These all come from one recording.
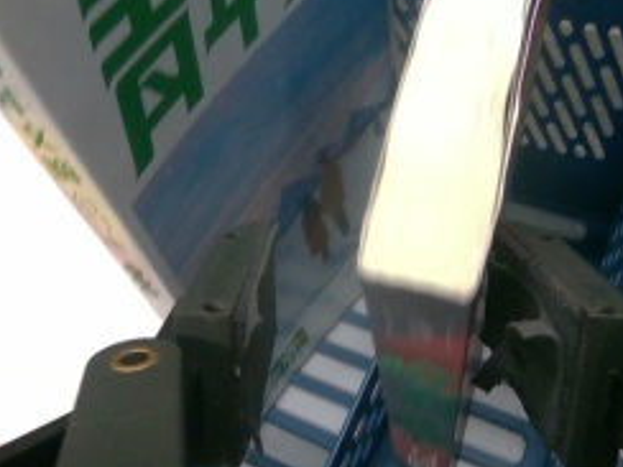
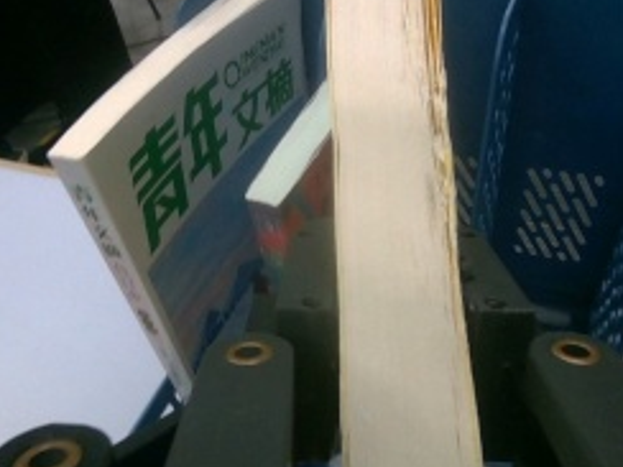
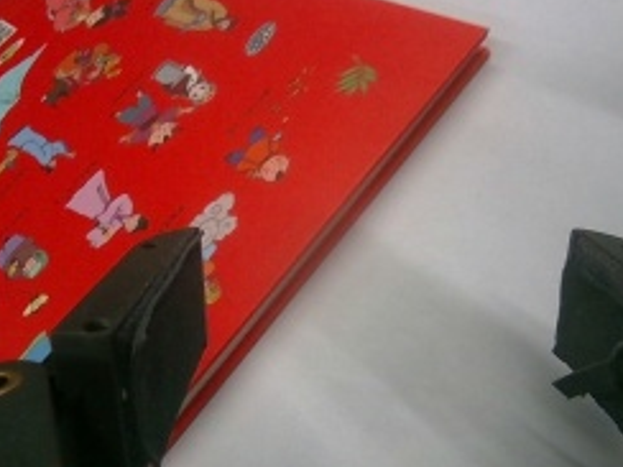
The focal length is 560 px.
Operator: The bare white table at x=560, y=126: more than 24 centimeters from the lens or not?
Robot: No.
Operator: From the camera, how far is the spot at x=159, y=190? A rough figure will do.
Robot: 17 centimeters.
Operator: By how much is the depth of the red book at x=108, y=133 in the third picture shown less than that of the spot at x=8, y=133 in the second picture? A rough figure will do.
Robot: 152 centimeters.
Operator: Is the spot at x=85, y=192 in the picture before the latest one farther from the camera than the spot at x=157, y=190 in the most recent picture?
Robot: Yes.
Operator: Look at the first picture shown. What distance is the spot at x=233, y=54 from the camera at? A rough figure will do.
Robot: 18 centimeters.
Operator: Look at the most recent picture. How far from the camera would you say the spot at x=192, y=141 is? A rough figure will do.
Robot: 18 centimeters.
